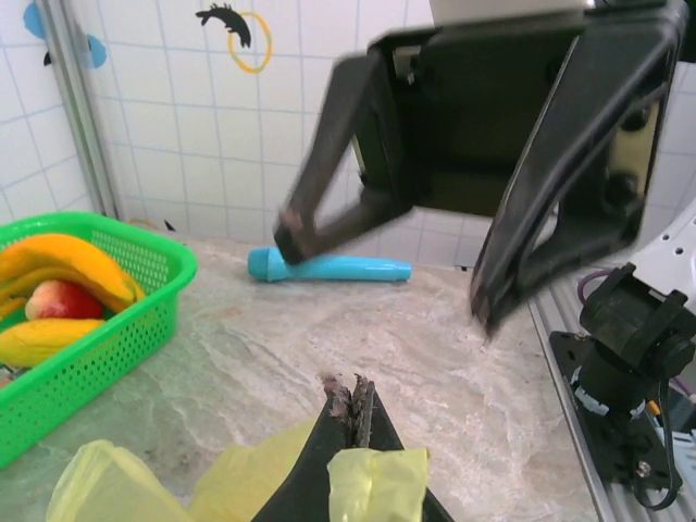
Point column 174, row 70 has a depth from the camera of 656 mm.
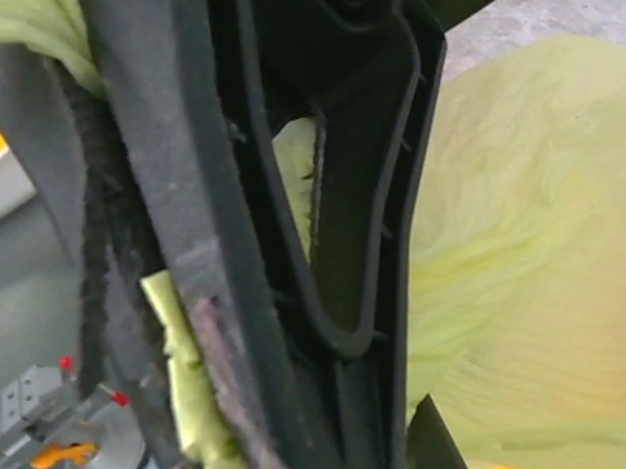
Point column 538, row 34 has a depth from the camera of 475 mm.
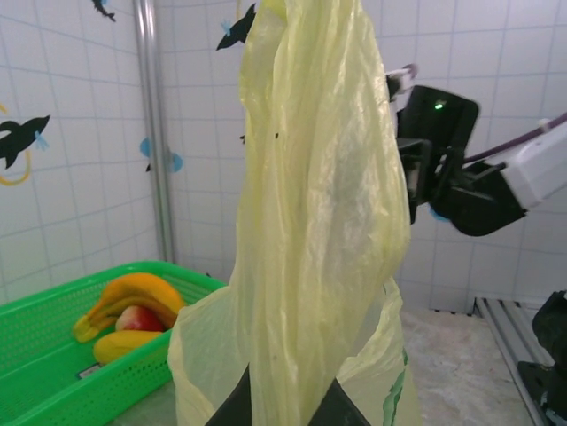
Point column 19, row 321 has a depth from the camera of 510 mm.
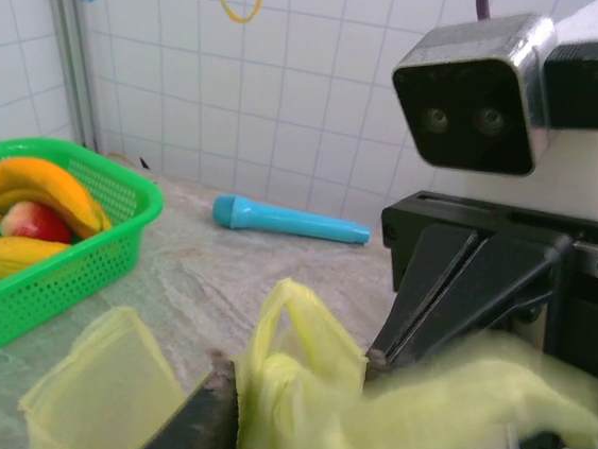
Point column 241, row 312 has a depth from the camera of 482 mm.
